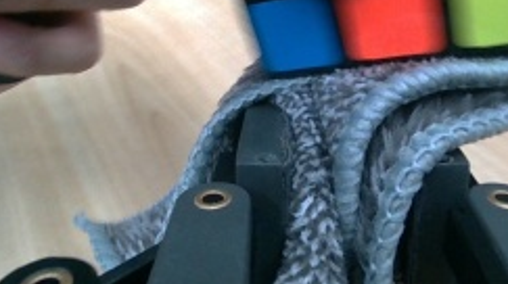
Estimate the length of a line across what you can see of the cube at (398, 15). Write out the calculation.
Real size ≈ 1.8 cm
Opposite edges: (339, 24), (441, 10)
Apparent size = sqrt((441 - 339)^2 + (24 - 10)^2) = 103 px
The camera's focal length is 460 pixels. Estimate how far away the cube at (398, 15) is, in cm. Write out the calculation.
Depth = focal length * real size / apparent size = 460 * 1.8 / 103 = 8.0 cm
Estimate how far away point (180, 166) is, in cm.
21.4
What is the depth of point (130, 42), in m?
0.29
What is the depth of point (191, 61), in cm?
26.7
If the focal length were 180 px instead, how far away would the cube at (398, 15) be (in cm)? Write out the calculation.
Depth = focal length * real size / apparent size = 180 * 1.8 / 103 = 3.1 cm
